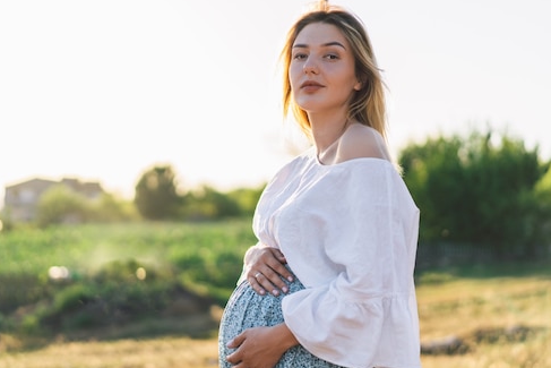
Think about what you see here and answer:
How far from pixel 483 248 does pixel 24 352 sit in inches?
830

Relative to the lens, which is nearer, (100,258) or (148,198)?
(100,258)

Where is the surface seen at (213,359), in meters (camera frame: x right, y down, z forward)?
(-0.75, 2.11, 9.27)

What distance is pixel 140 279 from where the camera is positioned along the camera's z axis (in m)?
20.7

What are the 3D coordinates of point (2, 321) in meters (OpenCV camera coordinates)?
(-6.14, 3.08, 17.36)

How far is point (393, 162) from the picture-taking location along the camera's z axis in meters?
2.34

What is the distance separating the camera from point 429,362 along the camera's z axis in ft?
20.7

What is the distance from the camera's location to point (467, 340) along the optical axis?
7.82 meters

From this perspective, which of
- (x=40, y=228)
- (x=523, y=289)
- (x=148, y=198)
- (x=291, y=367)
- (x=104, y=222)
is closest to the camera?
(x=291, y=367)

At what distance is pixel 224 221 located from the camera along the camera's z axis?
58.0m

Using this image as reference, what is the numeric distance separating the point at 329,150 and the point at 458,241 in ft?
96.0

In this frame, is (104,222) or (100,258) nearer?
(100,258)

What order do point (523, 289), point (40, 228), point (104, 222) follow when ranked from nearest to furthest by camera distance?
point (523, 289)
point (40, 228)
point (104, 222)

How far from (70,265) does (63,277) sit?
1.62 m

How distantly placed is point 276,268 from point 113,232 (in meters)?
39.6

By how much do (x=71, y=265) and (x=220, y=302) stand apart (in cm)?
599

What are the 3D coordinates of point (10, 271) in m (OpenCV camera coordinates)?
(-7.24, 2.38, 21.09)

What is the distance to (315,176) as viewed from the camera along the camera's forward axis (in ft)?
7.80

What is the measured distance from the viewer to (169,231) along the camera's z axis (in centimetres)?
4284

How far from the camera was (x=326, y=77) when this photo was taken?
241 centimetres

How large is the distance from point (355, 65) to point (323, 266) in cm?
66

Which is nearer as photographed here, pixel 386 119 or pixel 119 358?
pixel 386 119

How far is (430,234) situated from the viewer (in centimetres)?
3093
